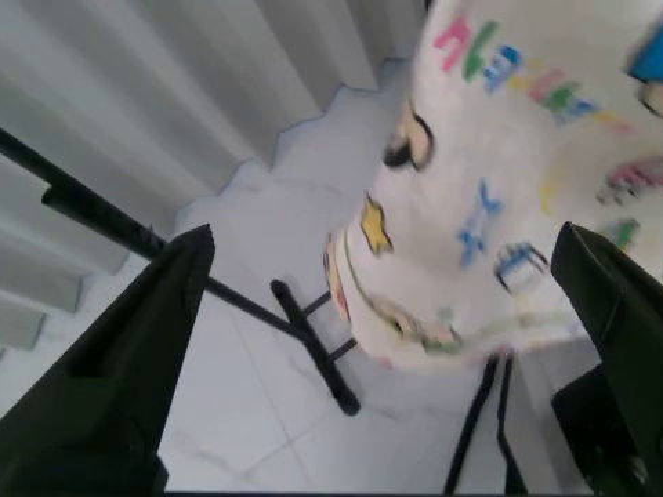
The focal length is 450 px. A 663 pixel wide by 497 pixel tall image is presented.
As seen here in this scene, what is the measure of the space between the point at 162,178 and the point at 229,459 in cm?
82.3

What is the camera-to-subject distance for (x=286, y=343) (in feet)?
3.839

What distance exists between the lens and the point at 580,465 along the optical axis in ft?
2.091

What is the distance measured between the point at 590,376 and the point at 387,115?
0.947 m

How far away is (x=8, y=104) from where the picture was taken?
1.020 meters

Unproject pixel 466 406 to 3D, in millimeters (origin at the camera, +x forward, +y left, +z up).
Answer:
(951, -291, -341)

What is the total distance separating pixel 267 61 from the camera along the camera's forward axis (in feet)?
4.117

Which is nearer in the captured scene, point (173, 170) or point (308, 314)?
point (308, 314)

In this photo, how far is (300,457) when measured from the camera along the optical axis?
1.033 metres

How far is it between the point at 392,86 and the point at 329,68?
0.206 meters

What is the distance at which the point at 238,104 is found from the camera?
127.8 cm

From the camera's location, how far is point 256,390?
1145 millimetres

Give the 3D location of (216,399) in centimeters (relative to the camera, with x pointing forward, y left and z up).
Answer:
(117.3, 29.8, -39.4)

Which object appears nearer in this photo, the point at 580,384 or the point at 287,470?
the point at 580,384

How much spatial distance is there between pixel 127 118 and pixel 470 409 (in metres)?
1.079

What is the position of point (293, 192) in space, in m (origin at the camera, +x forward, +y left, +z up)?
(1.374, 0.113, 0.169)

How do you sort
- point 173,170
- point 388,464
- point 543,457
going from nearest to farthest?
point 543,457, point 388,464, point 173,170

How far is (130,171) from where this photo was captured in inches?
51.98

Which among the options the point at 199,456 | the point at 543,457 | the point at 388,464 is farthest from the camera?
the point at 199,456

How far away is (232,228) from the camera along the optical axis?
1.396 meters

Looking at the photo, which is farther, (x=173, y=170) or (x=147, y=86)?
(x=173, y=170)

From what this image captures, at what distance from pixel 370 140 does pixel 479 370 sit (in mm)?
739

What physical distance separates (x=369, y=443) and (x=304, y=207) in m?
0.673
